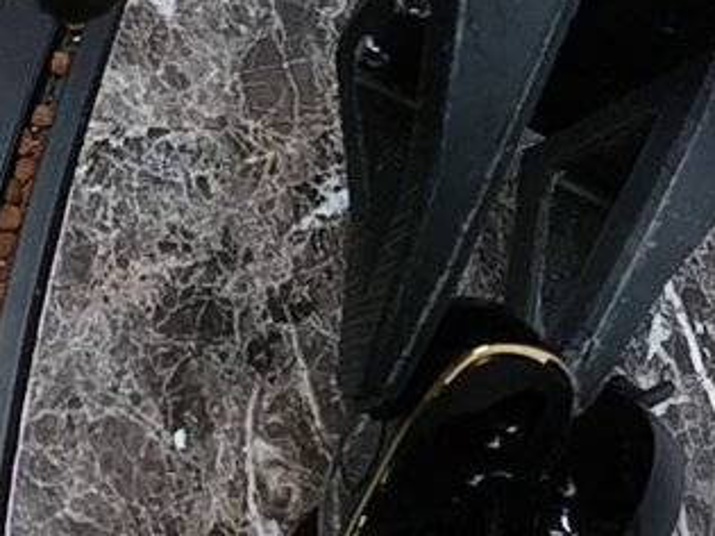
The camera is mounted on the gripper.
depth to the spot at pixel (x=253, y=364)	0.211 m
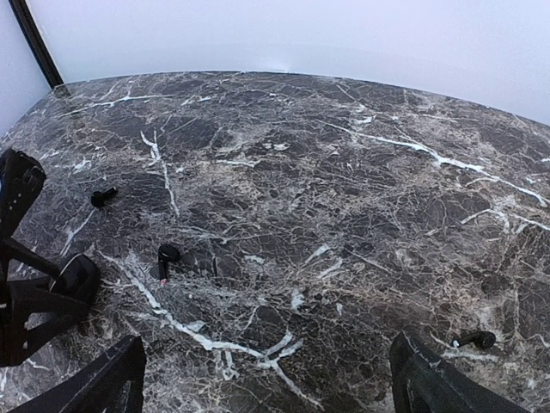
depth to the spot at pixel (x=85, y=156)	0.348 m
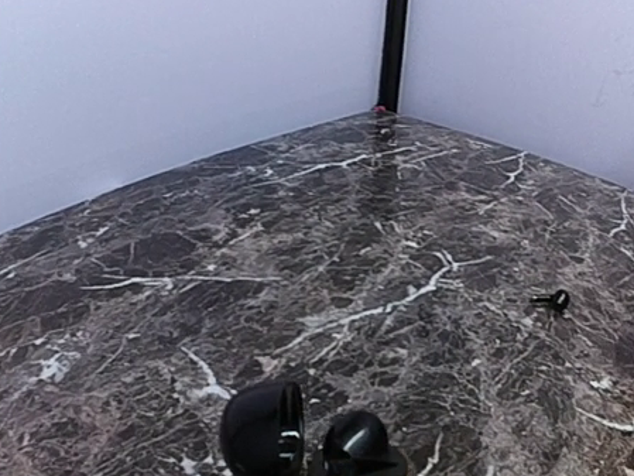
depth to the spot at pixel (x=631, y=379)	0.286 m
